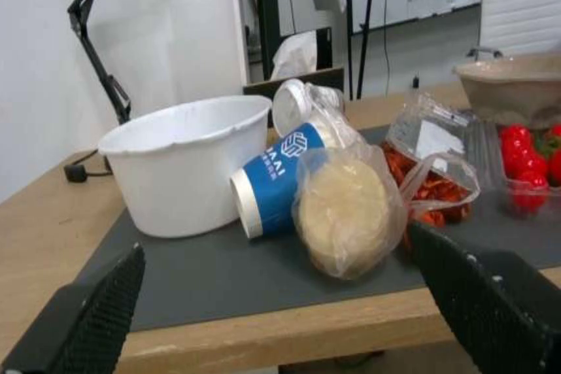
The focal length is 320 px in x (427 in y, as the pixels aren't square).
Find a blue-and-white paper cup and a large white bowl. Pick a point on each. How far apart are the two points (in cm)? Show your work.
Blue-and-white paper cup: at (272, 179), depth ≈ 32.6 cm
Large white bowl: at (187, 162), depth ≈ 33.7 cm
Difference in the image plane ≈ 8.9 cm
Depth difference = 33.7 - 32.6 = 1.1 cm
Straight-line distance = √(difference in the image plane² + depth difference²) = √(8.9² + 1.1²) = 9.0 cm
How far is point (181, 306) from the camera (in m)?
0.28
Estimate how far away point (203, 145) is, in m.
0.33
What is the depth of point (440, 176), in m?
0.33
